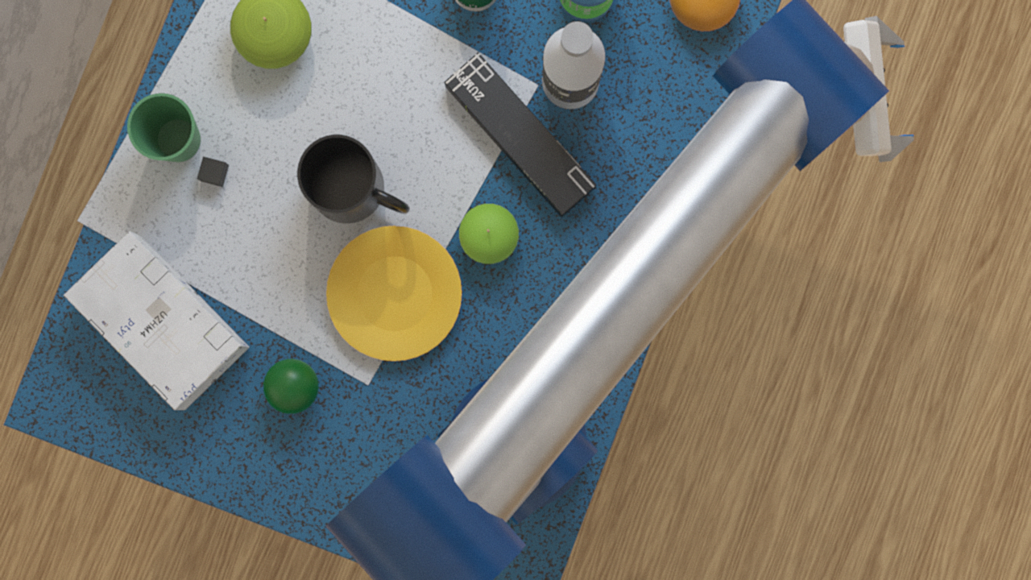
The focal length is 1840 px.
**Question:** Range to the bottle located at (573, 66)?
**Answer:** 177cm.

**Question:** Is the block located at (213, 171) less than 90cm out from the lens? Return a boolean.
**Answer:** False

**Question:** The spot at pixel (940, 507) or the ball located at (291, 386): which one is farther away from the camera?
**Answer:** The spot at pixel (940, 507).

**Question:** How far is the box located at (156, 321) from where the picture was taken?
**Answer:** 187cm.

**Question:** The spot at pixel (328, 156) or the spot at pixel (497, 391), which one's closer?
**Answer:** The spot at pixel (497, 391).

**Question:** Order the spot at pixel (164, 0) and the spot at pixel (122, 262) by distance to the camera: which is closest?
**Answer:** The spot at pixel (122, 262).

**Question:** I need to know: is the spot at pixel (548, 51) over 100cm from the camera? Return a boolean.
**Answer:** True

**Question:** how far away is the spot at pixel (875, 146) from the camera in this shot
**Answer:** 176cm.

